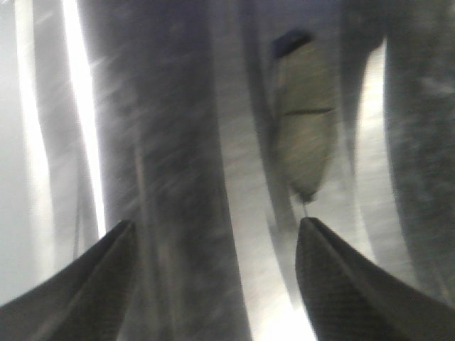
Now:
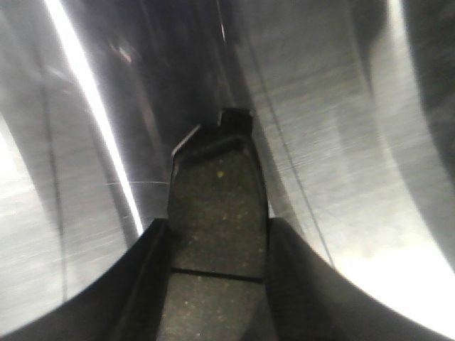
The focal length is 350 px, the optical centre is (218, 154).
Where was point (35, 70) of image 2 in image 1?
[221, 19]
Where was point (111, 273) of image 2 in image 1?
on the gripper
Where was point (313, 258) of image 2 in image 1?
on the gripper
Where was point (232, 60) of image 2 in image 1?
[345, 42]
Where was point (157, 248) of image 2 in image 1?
on the gripper
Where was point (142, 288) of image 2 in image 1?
on the gripper
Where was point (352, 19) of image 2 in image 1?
[422, 34]
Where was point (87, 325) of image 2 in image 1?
on the gripper
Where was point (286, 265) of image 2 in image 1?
on the gripper
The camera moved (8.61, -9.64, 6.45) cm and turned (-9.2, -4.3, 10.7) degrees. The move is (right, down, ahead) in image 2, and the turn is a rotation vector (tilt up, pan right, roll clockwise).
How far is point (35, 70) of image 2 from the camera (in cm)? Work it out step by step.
Same point in image 1: (221, 19)
Lens distortion: small
Without the rotation = (221, 19) rotated by (9.2, 4.3, -10.7) degrees = (216, -51)
Shift in x = 216 - 35 = 181 px
Pixels from centre = 216 - 218 = -2 px
Depth = (focal length * move right - pixels from centre * move ahead) / shift = (350 * 8.61 - (-2) * 6.45) / 181 = (3013.5 - (-12.9)) / 181 = 3026.4 / 181 = 16.7 cm
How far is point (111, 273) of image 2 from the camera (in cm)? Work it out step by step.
Same point in image 1: it moves with the camera, so can't triangulate
Estimated depth: about 8.2 cm
